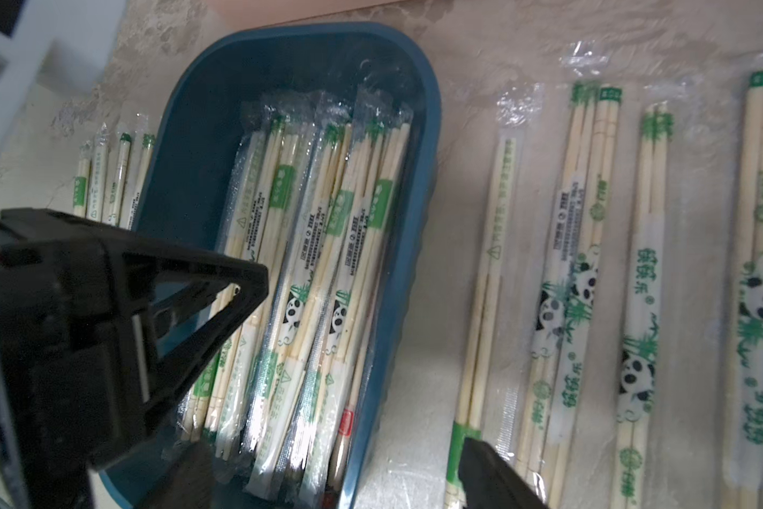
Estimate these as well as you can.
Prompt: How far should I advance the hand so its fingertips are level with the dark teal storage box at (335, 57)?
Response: The gripper's remaining advance to be level with the dark teal storage box at (335, 57) is 6.1 inches.

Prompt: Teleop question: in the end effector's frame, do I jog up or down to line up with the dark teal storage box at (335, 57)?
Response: To aim directly at the dark teal storage box at (335, 57), the end effector must shift, in its own frame, up.

